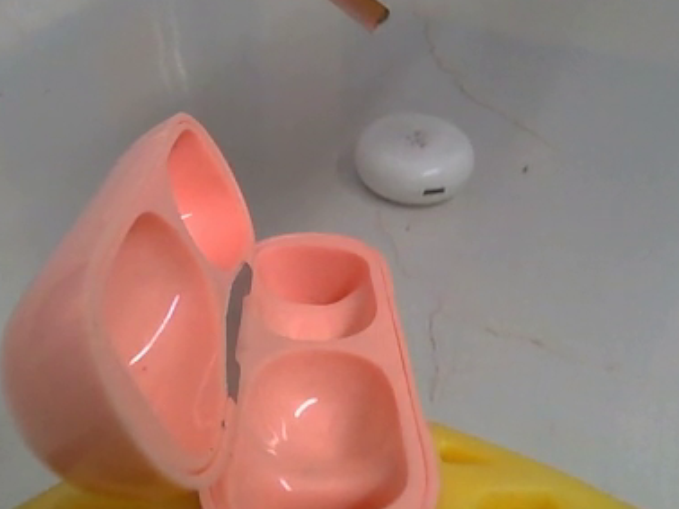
**Cropping slivers off the image's upper edge, which object is lost sooner, the small white disc near [412, 157] or the lid near [114, 360]?**
the small white disc

**In this frame rotated by 180 degrees, is the lid near [114, 360] to the left or right of the small white disc near [412, 157]?**
right

**To crop the small white disc near [412, 157] out of this picture while leaving the lid near [114, 360] in, which edge, left or right, should the crop come from?**
right

**If the two objects were slid sideways until they lined up along the camera's line of sight, which would be blocked from view, the lid near [114, 360] or the small white disc near [412, 157]?**
the small white disc

